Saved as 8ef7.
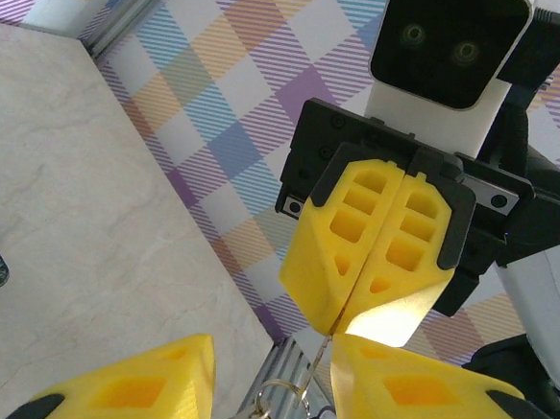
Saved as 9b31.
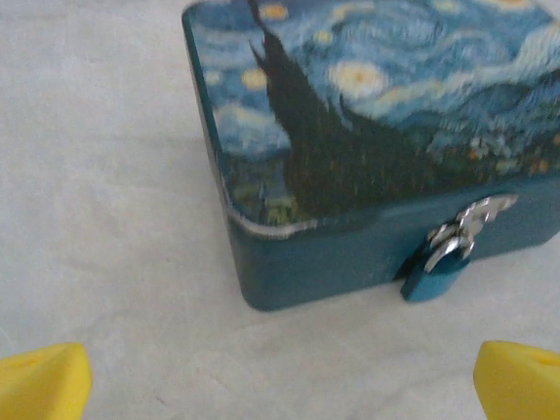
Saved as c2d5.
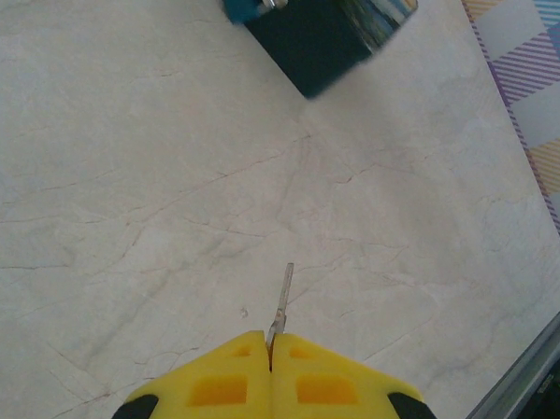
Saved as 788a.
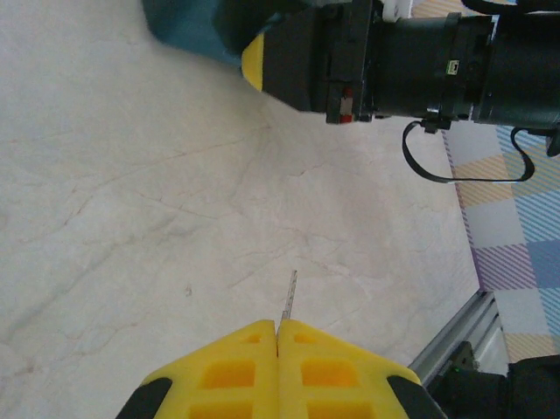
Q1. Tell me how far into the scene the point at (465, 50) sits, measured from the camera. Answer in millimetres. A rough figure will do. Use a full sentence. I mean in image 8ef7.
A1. In camera coordinates, the point at (465, 50) has a depth of 126 mm.

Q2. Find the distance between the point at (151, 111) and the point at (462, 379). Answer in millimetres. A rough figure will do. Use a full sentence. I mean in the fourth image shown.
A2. The direct distance between the point at (151, 111) and the point at (462, 379) works out to 467 mm.

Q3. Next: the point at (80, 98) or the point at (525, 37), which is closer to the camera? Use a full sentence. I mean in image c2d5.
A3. Depth-wise, of the point at (80, 98) and the point at (525, 37), the nearer is the point at (80, 98).

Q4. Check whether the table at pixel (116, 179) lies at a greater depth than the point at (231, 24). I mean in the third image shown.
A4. no

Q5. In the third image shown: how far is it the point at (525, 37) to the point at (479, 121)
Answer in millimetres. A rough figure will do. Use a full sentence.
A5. The point at (525, 37) and the point at (479, 121) are 241 mm apart.

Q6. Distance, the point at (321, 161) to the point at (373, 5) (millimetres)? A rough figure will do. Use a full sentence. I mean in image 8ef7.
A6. The distance separating the point at (321, 161) and the point at (373, 5) is roughly 575 mm.

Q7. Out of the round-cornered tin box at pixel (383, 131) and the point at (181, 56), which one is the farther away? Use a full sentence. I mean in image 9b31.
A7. Of the round-cornered tin box at pixel (383, 131) and the point at (181, 56), the more remote from the camera is the point at (181, 56).

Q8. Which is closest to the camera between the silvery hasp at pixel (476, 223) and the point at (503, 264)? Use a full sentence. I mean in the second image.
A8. Of the silvery hasp at pixel (476, 223) and the point at (503, 264), the shallower in depth is the silvery hasp at pixel (476, 223).

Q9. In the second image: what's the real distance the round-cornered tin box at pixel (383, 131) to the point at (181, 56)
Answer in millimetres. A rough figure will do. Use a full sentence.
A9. The round-cornered tin box at pixel (383, 131) and the point at (181, 56) are 193 mm apart.

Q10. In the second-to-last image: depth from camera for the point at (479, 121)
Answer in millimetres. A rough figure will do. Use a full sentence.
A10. The point at (479, 121) appears at a camera distance of 544 mm.

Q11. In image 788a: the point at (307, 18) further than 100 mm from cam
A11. yes

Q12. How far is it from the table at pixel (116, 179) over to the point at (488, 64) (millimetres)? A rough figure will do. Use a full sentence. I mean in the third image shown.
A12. The table at pixel (116, 179) and the point at (488, 64) are 733 mm apart.

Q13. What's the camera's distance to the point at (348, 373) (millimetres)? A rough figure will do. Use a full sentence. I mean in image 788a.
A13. The distance from the camera to the point at (348, 373) is 70 mm.

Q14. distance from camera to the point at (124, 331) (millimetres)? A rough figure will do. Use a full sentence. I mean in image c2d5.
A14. The estimated depth of the point at (124, 331) from the camera is 189 mm.

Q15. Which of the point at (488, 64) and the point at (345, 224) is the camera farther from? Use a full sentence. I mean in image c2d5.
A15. Checking the point at (488, 64) against the point at (345, 224), the farther from the camera turns out to be the point at (488, 64).

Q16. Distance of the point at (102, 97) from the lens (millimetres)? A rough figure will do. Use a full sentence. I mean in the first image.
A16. The picture puts the point at (102, 97) at a depth of 686 mm.

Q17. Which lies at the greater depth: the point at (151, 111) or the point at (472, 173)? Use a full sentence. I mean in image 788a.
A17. Between the point at (472, 173) and the point at (151, 111), the one that lies farther from the camera is the point at (472, 173).

